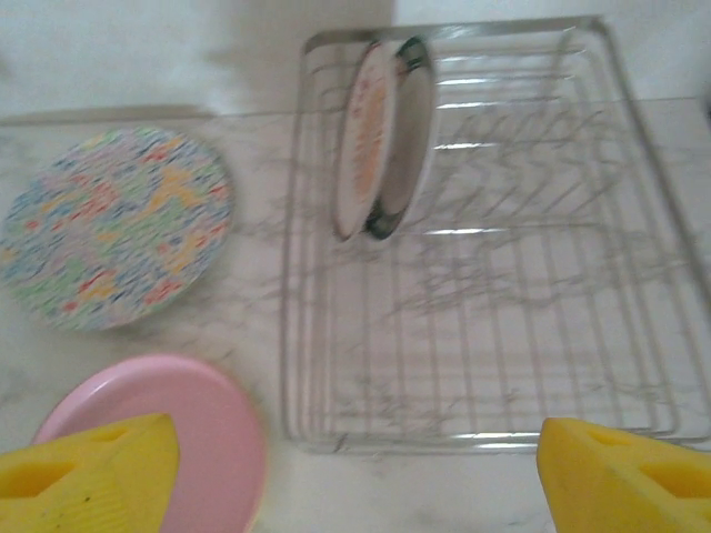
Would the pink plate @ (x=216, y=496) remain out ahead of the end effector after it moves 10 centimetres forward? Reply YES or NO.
YES
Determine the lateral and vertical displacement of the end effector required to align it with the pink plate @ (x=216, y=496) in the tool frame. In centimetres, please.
11.9 to the left, 25.3 down
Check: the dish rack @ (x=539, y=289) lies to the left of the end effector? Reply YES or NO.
NO
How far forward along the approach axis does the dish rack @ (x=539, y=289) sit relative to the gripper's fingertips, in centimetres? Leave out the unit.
32.3
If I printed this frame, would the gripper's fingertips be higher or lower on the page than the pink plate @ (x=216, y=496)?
higher
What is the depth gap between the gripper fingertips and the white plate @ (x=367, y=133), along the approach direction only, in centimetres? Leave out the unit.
36.8
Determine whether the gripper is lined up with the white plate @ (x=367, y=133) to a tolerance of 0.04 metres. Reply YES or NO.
YES
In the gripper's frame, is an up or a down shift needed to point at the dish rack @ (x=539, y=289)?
down
